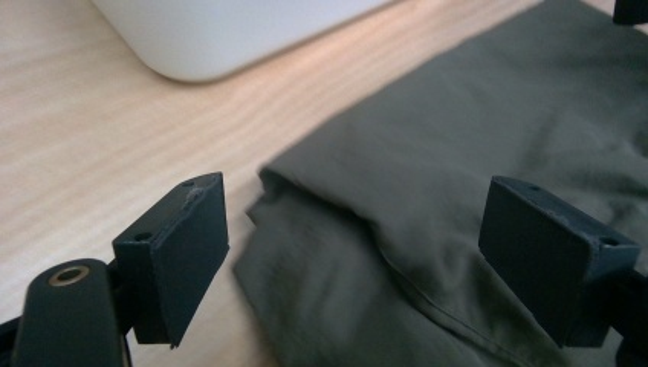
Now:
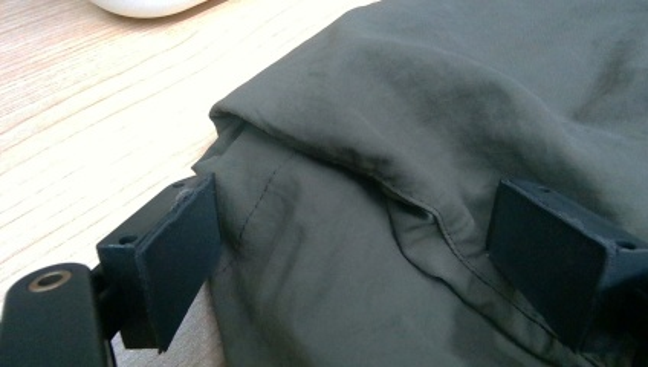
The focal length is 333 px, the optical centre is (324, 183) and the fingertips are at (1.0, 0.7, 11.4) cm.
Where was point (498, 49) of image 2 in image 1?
[462, 133]
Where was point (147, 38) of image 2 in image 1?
[192, 99]
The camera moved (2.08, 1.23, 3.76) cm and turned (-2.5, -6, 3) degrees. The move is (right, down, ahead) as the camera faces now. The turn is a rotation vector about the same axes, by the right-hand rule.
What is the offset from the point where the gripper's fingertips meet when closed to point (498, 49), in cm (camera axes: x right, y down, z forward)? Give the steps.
Match in image 1: (462, 133)
Lens distortion: small
With the camera's turn undone = (462, 133) rotated by (2.5, 6, -3) degrees = (503, 107)
Shift in y = 107 - 49 = 58 px
Pixels from centre = 107 - 183 = -76 px
Depth = (focal length * move down - pixels from centre * move ahead) / shift = (333 * 1.23 - (-76) * 3.76) / 58 = (409.59 - (-285.76)) / 58 = 695.35 / 58 = 12.0 cm
Right of the camera = (x - centre x) * depth / focal length = (498 - 324) * 12.0 / 333 = 6.3 cm
Down from the camera = (y - centre y) * depth / focal length = (49 - 183) * 12.0 / 333 = -4.8 cm
Offset = (right, down, depth) - fingertips = (6.3, -4.8, 12.0) - (1.0, 0.7, 11.4) = (5.3, -5.5, 0.6) cm
Between the fingers? no
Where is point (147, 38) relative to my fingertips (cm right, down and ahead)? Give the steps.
Match in image 1: (192, 99)
Lens distortion: small
With the camera's turn undone = (192, 99) rotated by (2.5, 6, -3) degrees = (225, 93)
Shift in x = 225 - 147 = 78 px
Pixels from centre = 225 - 324 = -99 px
Depth = (focal length * move right - pixels from centre * move ahead) / shift = (333 * 2.08 - (-99) * 3.76) / 78 = (692.64 - (-372.24)) / 78 = 1064.88 / 78 = 13.7 cm
Right of the camera = (x - centre x) * depth / focal length = (147 - 324) * 13.7 / 333 = -7.3 cm
Down from the camera = (y - centre y) * depth / focal length = (38 - 183) * 13.7 / 333 = -6.0 cm
Offset = (right, down, depth) - fingertips = (-7.3, -6.0, 13.7) - (1.0, 0.7, 11.4) = (-8.3, -6.7, 2.3) cm
Between the fingers? no
